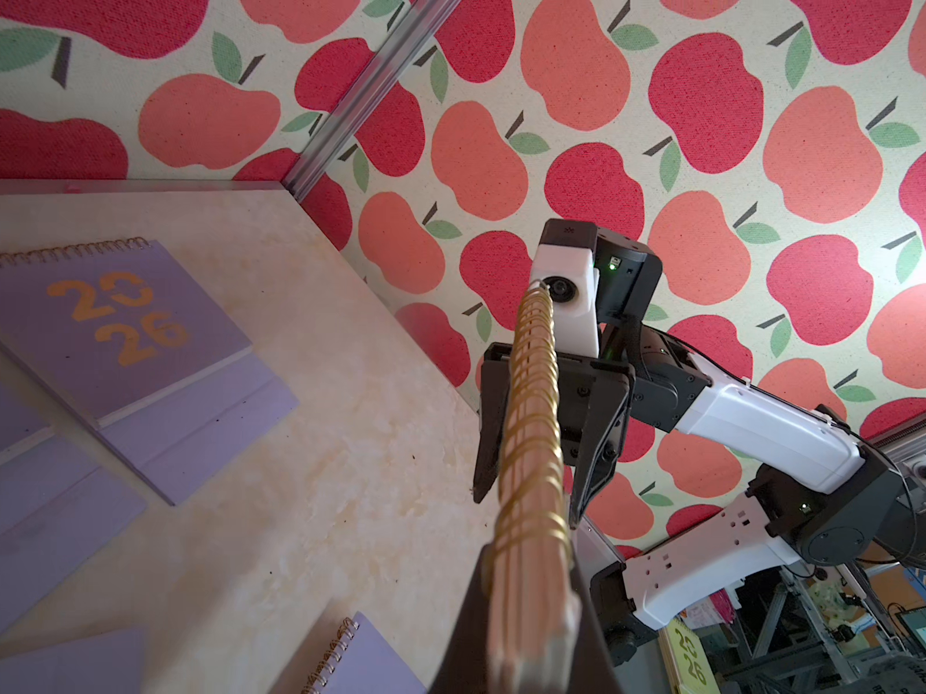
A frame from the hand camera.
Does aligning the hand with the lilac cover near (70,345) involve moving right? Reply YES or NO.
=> NO.
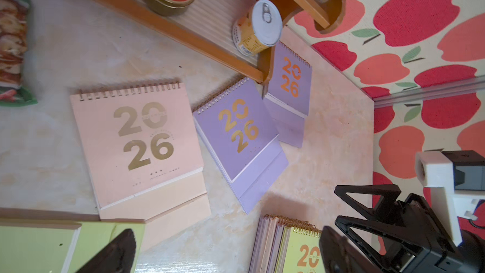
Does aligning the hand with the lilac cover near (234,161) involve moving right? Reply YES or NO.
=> YES.
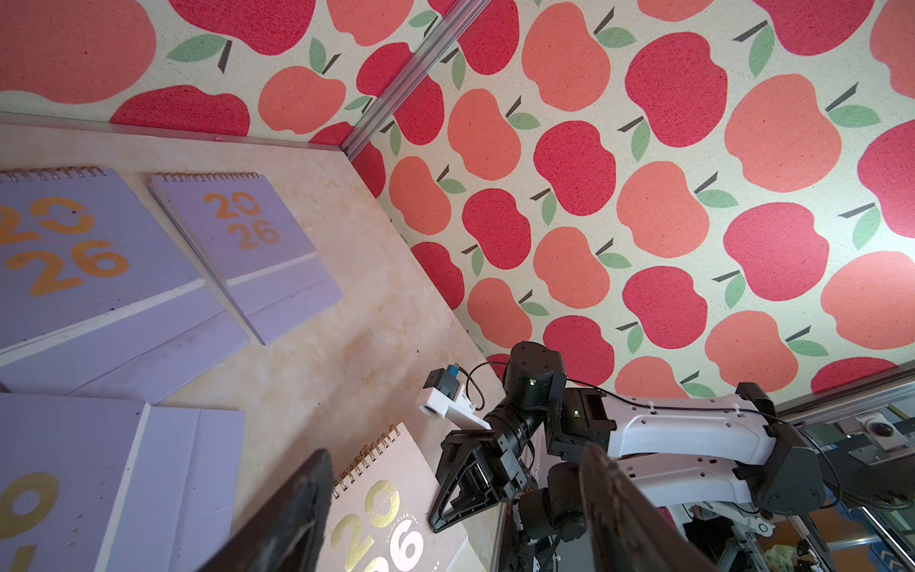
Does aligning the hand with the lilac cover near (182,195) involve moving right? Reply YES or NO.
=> NO.
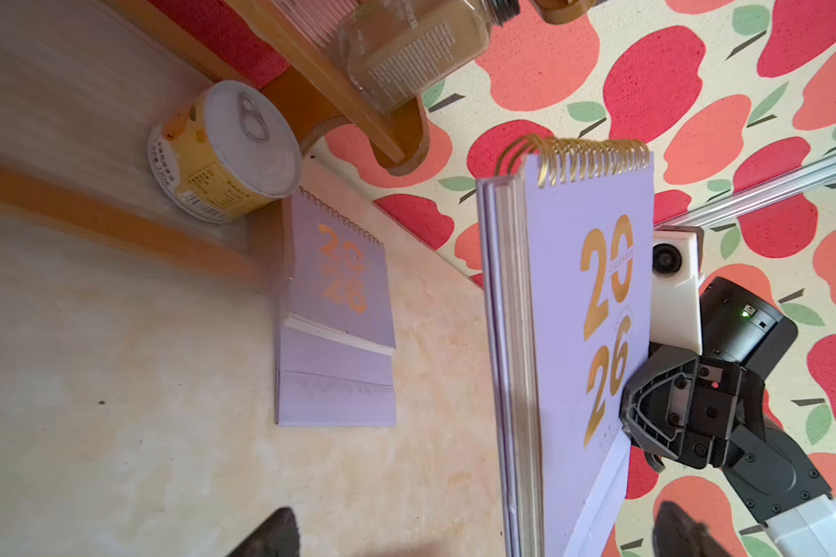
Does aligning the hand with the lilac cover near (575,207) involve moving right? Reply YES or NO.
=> YES.
